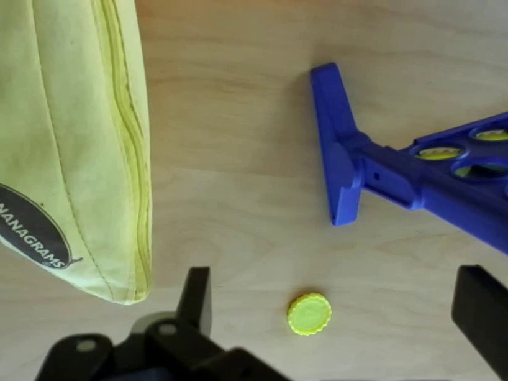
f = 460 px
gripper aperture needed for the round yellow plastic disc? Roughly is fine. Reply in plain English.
To grasp the round yellow plastic disc, the gripper must open about 0.03m.
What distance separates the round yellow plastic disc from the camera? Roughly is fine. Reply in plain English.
Along the camera's viewing axis, the round yellow plastic disc is 0.32m out.
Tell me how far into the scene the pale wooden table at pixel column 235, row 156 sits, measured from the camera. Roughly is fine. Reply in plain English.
The range from the camera to the pale wooden table is 0.26m.
